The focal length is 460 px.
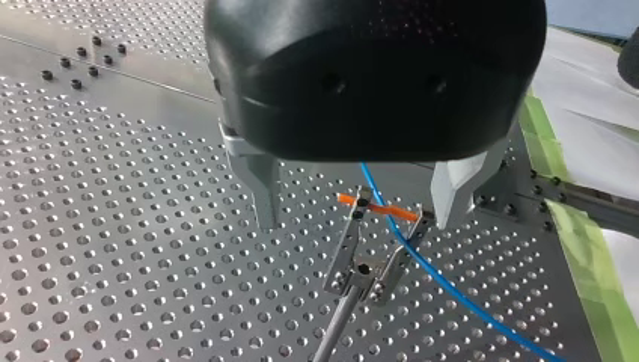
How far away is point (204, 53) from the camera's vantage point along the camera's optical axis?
568mm

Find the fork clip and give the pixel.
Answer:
(368,261)

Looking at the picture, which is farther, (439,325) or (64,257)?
(439,325)

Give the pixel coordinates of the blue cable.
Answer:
[445,284]

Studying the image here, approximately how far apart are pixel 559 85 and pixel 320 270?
0.636 meters

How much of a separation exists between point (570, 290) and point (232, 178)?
1.054 ft

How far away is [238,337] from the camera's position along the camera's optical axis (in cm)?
30.5

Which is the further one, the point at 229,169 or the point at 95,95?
the point at 95,95

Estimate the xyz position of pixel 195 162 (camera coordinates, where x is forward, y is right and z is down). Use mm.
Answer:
(418, -118, -30)

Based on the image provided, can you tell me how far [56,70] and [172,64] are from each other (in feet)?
0.389

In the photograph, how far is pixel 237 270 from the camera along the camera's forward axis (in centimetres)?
34.5

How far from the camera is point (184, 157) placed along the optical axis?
0.419m

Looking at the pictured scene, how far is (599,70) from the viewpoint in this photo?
90.8cm

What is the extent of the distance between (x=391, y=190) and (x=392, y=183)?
0.013 m

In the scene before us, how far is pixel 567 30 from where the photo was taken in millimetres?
1052

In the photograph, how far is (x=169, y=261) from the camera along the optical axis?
0.336 meters

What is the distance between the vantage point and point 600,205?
0.538 meters

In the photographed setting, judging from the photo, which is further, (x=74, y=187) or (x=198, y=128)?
(x=198, y=128)

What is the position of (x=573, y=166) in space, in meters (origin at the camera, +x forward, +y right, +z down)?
(0.583, 0.315, -0.036)
